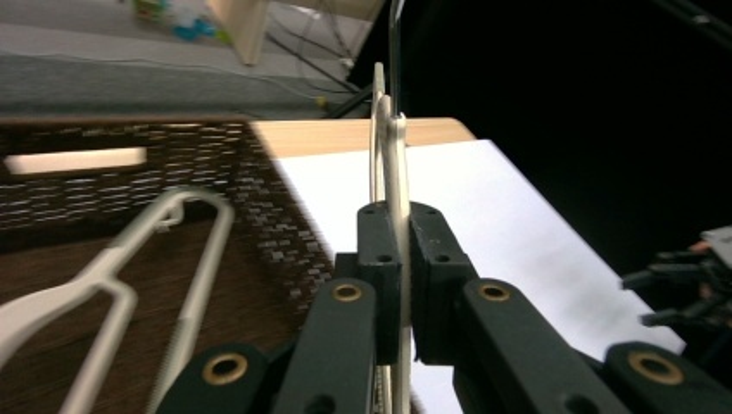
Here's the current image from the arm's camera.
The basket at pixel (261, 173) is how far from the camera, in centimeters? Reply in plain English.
The camera is separated from the basket at pixel (261, 173) by 33.6 cm.
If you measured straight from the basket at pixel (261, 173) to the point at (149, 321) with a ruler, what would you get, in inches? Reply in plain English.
The direct distance between the basket at pixel (261, 173) and the point at (149, 321) works out to 6.0 in.
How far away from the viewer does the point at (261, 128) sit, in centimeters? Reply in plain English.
The z-distance from the camera to the point at (261, 128) is 56.9 cm.
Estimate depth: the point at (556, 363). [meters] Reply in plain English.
Looking through the camera, the point at (556, 363) is about 0.054 m away.
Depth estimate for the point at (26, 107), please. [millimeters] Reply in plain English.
Seen from the camera, the point at (26, 107) lies at a depth of 1160 mm.
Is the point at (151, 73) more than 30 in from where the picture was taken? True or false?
True.
